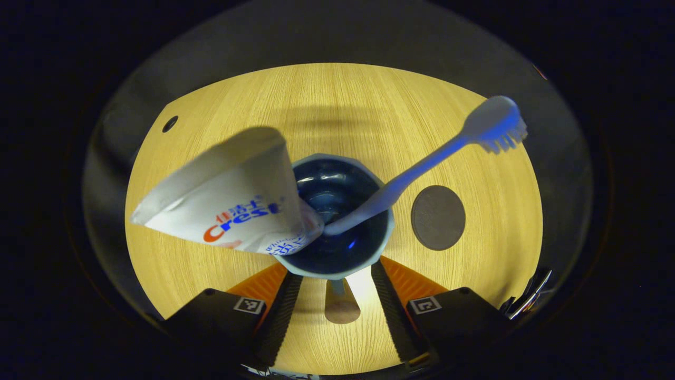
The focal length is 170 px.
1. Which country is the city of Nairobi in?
Nairobi is in Kenya.
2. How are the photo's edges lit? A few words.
Very dark, almost black
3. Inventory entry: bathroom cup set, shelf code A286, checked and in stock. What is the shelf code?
The shelf code is A286.
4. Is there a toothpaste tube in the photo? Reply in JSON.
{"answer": "yes"}
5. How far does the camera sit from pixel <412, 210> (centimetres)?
24.6
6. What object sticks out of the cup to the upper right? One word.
Toothbrush
